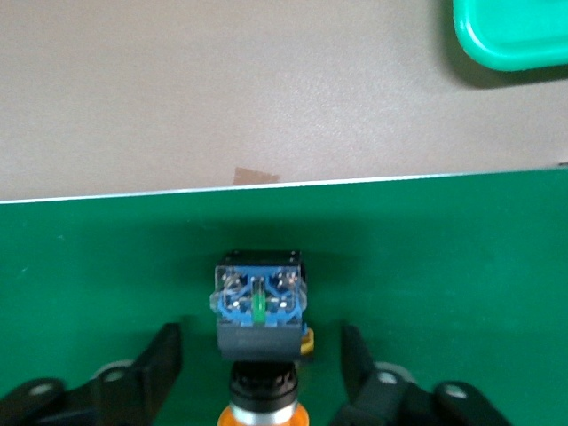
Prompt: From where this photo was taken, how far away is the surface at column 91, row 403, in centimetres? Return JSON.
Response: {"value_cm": 10.1}

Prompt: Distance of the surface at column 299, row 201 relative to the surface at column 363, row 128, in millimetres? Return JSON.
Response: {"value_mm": 90}

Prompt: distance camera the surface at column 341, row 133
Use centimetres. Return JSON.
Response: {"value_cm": 21.6}

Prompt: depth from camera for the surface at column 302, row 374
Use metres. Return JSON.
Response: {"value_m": 0.157}

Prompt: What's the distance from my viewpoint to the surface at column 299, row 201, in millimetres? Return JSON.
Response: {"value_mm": 151}

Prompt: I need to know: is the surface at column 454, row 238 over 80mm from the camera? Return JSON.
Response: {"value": true}

